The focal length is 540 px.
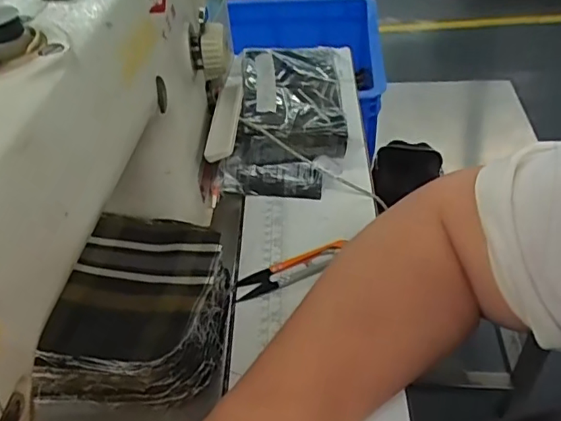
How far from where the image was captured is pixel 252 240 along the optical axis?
1.474ft

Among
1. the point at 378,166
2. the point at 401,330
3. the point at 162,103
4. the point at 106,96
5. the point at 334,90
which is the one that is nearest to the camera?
the point at 106,96

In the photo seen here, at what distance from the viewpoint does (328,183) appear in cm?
47.5

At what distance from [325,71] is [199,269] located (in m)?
0.233

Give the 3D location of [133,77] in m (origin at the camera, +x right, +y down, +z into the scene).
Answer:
(-0.086, -0.078, 0.318)

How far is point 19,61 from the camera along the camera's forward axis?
242mm

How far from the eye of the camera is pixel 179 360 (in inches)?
13.30

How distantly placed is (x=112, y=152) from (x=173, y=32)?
13.8 centimetres

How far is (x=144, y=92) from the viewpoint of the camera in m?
0.334

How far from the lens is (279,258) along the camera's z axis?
43.9 centimetres

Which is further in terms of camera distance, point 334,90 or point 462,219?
point 334,90

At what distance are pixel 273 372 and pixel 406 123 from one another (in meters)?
0.816

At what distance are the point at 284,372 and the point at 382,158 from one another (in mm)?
573

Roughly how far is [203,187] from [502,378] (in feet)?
2.439

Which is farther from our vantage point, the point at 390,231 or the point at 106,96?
the point at 390,231

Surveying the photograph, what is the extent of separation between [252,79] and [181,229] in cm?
17.9

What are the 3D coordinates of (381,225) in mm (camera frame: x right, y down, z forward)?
(66, 9, 352)

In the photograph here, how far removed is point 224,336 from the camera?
38.0cm

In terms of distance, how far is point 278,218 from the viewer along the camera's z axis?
0.465 m

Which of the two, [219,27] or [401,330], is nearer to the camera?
[401,330]

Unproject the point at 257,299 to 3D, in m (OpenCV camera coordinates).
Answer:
(-0.017, 0.068, 0.408)

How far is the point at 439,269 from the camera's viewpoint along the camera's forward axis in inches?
12.89

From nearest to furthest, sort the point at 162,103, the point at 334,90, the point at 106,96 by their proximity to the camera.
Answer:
the point at 106,96, the point at 162,103, the point at 334,90
